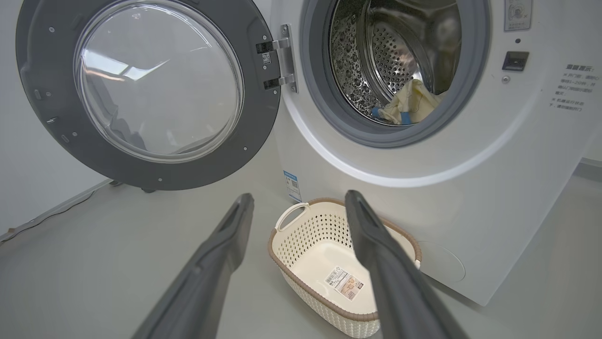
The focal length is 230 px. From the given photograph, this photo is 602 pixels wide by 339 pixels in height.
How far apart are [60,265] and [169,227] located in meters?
0.362

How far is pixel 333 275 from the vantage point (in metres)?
0.554

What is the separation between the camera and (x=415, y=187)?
409 millimetres

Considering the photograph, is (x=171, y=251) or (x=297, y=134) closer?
(x=297, y=134)

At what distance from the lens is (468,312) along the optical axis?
444mm

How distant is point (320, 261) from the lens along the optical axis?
0.595m

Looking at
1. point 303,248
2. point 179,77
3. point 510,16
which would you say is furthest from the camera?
point 303,248

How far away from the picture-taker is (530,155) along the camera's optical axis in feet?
0.873

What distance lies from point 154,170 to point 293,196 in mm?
420

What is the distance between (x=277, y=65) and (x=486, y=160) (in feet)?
1.352

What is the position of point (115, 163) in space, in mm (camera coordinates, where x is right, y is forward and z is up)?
(-362, 456, 7)

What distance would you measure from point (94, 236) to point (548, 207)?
3.980 ft

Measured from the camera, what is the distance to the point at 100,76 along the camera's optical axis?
376 mm

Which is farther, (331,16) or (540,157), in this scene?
(331,16)

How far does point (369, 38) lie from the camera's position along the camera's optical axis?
627mm

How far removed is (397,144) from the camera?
1.366ft

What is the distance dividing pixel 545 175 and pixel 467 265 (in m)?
0.219

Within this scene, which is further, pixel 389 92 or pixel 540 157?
pixel 389 92

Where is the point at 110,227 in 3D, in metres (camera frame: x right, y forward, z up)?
(-0.701, 0.855, -0.227)

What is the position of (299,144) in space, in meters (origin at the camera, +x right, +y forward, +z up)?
(0.006, 0.606, 0.061)

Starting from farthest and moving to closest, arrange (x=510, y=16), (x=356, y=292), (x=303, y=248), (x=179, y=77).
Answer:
1. (x=303, y=248)
2. (x=356, y=292)
3. (x=179, y=77)
4. (x=510, y=16)

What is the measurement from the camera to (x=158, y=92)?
415 millimetres

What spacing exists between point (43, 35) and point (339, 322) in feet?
2.167
